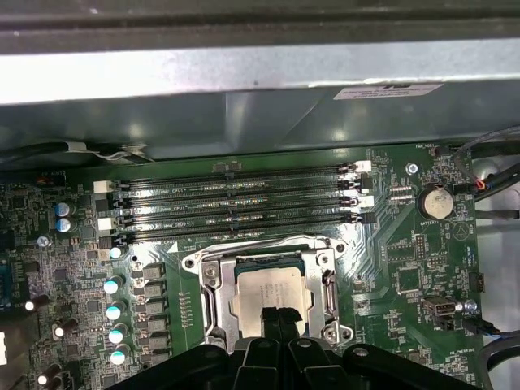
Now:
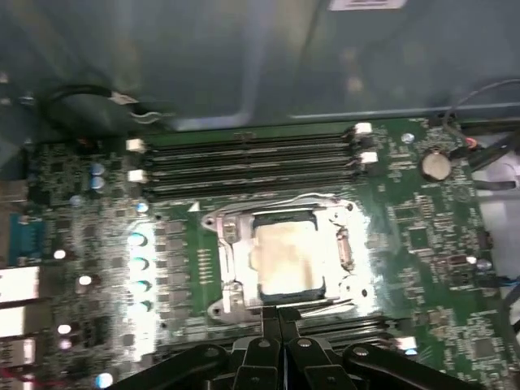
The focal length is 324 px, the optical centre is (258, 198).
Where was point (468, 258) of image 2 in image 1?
[456, 306]
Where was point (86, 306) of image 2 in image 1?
[64, 350]
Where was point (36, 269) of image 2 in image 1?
[3, 334]
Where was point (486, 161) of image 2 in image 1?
[493, 190]
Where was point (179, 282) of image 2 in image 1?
[159, 327]
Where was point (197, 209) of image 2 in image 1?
[177, 249]
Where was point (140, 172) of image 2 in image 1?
[111, 220]
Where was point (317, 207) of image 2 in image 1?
[305, 249]
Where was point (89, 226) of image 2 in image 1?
[60, 268]
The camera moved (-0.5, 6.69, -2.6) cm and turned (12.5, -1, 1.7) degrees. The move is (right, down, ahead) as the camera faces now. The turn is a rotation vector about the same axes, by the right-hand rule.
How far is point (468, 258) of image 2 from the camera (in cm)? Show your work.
In image 1: (456, 306)
Lens distortion: small
With the camera's turn undone = (456, 306) rotated by (-12.5, 1, -1.7) degrees = (490, 387)
Shift in y = 387 - 258 = 129 px
Pixels from centre = 387 - 198 = 189 px
Depth = (focal length * move down - pixels from centre * move ahead) / shift = (324 * 6.69 - 189 * (-2.6)) / 129 = (2167.56 - (-491.4)) / 129 = 2658.96 / 129 = 20.6 cm
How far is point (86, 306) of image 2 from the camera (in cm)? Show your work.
In image 1: (64, 350)
Lens distortion: small
With the camera's turn undone = (64, 350) rotated by (-12.5, 1, -1.7) degrees = (51, 452)
Shift in y = 452 - 306 = 146 px
Pixels from centre = 452 - 198 = 254 px
Depth = (focal length * move down - pixels from centre * move ahead) / shift = (324 * 6.69 - 254 * (-2.6)) / 146 = (2167.56 - (-660.4)) / 146 = 2827.96 / 146 = 19.4 cm
